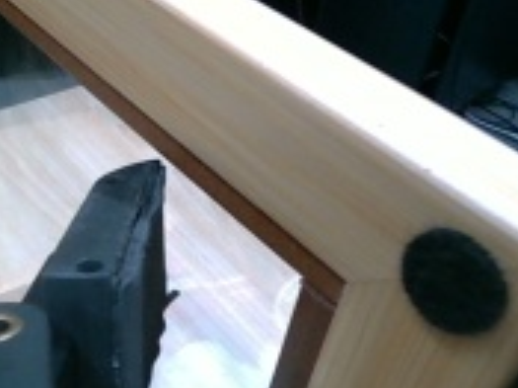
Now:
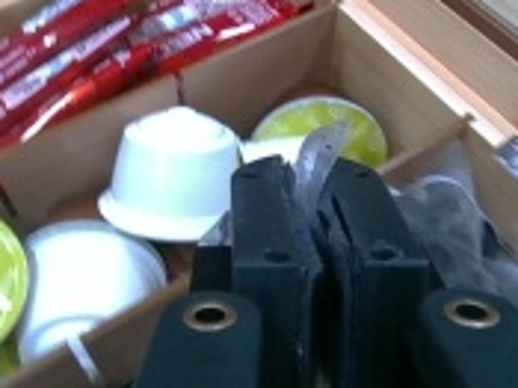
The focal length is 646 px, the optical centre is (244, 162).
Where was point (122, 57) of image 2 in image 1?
out of view
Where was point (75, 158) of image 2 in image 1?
out of view
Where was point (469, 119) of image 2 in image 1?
out of view
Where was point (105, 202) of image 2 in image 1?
out of view
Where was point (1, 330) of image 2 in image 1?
out of view
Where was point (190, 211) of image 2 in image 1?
out of view
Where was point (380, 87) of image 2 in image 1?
out of view
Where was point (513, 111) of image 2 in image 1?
out of view
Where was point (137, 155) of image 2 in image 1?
out of view
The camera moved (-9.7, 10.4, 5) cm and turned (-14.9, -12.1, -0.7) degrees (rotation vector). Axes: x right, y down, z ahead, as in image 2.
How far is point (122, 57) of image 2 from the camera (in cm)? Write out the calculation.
In image 1: out of view, so can't triangulate
Depth by eye ≈ 22.6 cm
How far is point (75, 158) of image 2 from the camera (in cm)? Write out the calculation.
In image 1: out of view, so can't triangulate
Depth by eye ≈ 21.9 cm
